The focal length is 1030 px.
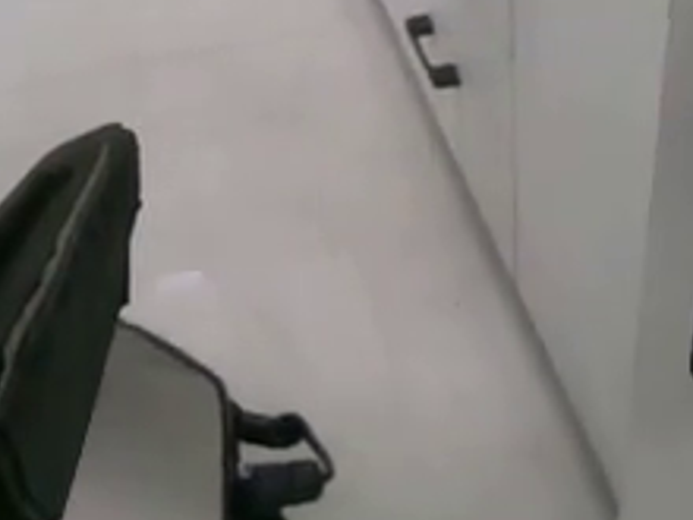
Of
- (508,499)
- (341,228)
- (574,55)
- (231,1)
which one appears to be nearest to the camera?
(574,55)

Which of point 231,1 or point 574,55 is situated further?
point 231,1

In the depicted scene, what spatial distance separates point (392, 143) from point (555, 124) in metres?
0.56

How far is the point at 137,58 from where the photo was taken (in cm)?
136.8

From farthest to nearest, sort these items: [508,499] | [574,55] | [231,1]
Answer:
[231,1]
[508,499]
[574,55]

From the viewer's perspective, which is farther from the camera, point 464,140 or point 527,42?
point 464,140

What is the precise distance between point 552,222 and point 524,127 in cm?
6.8

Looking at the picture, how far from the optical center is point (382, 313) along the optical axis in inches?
38.78

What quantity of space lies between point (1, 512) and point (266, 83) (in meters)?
1.21

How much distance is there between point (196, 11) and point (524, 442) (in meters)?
0.83

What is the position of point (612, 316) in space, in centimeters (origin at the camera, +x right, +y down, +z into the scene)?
(15.3, 3.2, 58.7)

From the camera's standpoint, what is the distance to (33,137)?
1271mm

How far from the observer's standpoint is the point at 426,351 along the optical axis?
0.94 meters

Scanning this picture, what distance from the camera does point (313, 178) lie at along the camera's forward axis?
3.739 ft

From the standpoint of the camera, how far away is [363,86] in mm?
1245

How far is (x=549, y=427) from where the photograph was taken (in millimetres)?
866

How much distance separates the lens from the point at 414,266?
102.1 centimetres

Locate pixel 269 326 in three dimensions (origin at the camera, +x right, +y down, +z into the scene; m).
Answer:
(-0.070, 0.060, 0.996)

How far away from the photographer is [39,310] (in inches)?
3.88

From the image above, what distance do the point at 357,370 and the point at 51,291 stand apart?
2.776 feet

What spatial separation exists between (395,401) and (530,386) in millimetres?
118

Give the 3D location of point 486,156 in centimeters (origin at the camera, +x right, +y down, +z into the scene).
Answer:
(11.1, -8.2, 79.9)
